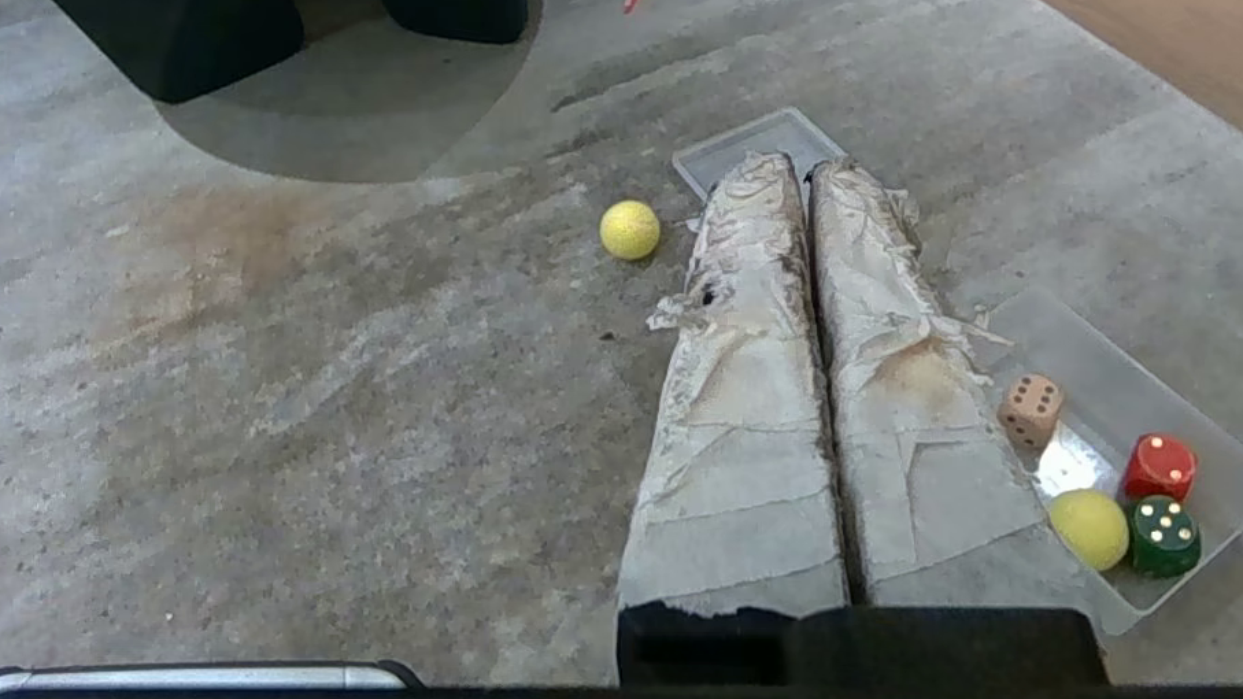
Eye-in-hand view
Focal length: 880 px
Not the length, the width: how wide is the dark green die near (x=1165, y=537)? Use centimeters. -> 5.1
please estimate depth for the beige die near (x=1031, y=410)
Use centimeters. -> 76.8
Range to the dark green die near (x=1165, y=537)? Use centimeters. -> 67.6
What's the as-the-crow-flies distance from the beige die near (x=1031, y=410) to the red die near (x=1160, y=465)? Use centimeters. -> 10.8
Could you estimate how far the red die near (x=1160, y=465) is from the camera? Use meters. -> 0.719
